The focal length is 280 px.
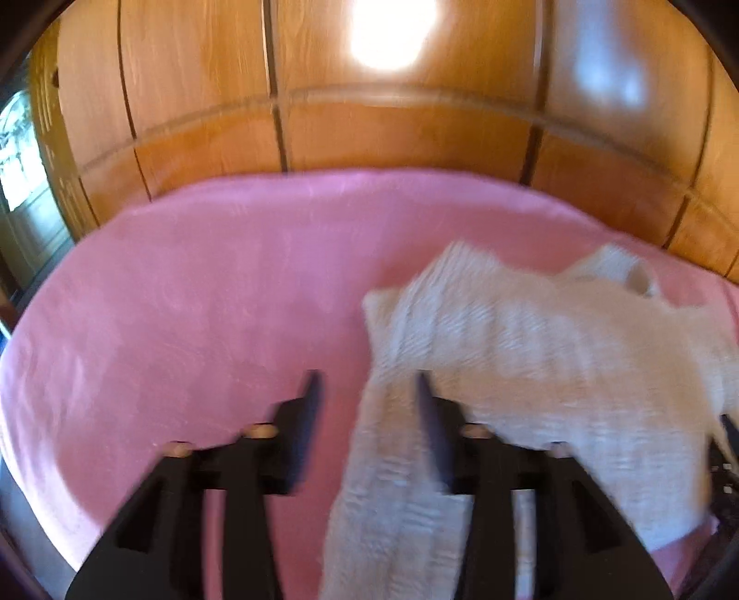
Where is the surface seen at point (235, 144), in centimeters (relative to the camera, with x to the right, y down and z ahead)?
(-23.0, -27.9, 39.4)

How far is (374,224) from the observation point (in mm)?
295

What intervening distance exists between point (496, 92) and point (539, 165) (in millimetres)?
130

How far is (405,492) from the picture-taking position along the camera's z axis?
8.7 centimetres

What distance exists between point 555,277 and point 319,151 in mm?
374

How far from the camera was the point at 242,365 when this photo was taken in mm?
185

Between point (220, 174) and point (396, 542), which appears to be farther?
point (220, 174)

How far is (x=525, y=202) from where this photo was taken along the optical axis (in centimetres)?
34.4

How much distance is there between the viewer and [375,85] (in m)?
0.310

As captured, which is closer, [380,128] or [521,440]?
[521,440]

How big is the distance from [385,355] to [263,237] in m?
0.205

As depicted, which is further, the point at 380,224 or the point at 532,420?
the point at 380,224

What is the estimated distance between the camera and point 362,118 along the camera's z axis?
350mm

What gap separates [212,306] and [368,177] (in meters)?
0.266

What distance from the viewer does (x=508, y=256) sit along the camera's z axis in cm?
26.1

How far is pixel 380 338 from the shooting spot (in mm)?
164

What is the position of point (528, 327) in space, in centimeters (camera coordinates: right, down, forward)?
(9.5, 1.2, 15.3)
